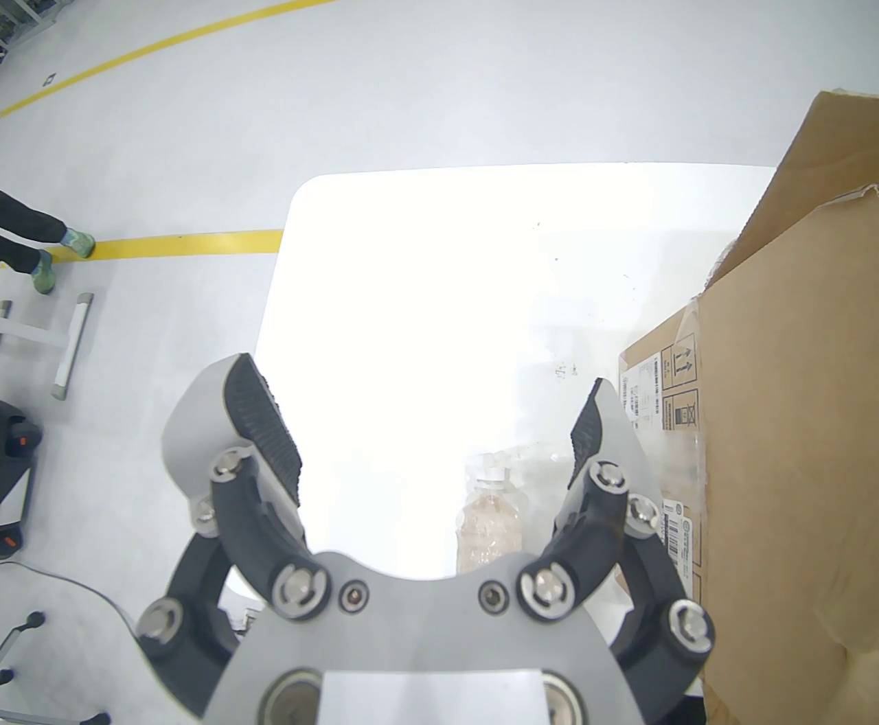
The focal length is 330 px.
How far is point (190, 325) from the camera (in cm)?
125.4
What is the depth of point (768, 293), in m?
0.148
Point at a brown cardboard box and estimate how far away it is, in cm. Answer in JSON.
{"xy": [785, 343], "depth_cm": 13.6}
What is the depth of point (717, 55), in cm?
113.2
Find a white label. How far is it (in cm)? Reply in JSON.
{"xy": [639, 384], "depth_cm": 29.7}
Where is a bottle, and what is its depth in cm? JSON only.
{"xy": [489, 532], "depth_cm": 32.0}
